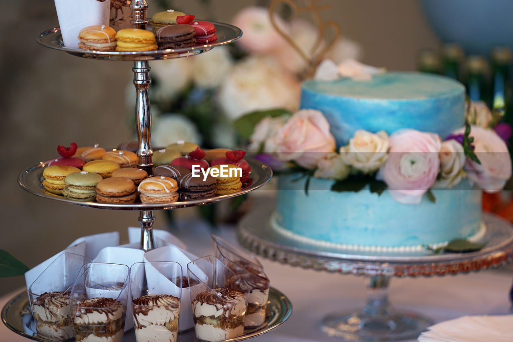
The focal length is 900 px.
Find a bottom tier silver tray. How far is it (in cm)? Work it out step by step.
Location: (27, 322)
Edges: (2, 320), (289, 316)
Size in the image = √((289 - 2)² + (320 - 316)²) = 287 px
True size ≈ 31.1 cm
Distance = focal length × true size / size in the image = 900 × 31.1 / 287 = 97.5 cm
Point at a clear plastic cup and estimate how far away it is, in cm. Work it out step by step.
Location: (55, 296)
Edges: (47, 336), (65, 252)
Size in the image = √((65 - 47)² + (336 - 252)²) = 86 px
True size ≈ 9.0 cm
Distance = focal length × true size / size in the image = 900 × 9.0 / 86 = 94.2 cm
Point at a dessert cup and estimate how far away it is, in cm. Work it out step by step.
Location: (247, 278)
Edges: (213, 234), (264, 322)
Size in the image = √((264 - 213)² + (322 - 234)²) = 102 px
True size ≈ 11.0 cm
Distance = focal length × true size / size in the image = 900 × 11.0 / 102 = 97.1 cm
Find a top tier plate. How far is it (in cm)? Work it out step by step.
Location: (149, 55)
Edges: (37, 41), (240, 37)
Size in the image = √((240 - 37)² + (41 - 37)²) = 203 px
True size ≈ 20.4 cm
Distance = focal length × true size / size in the image = 900 × 20.4 / 203 = 90.4 cm
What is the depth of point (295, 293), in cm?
133.4
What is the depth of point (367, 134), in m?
1.135
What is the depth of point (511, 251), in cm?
116.4
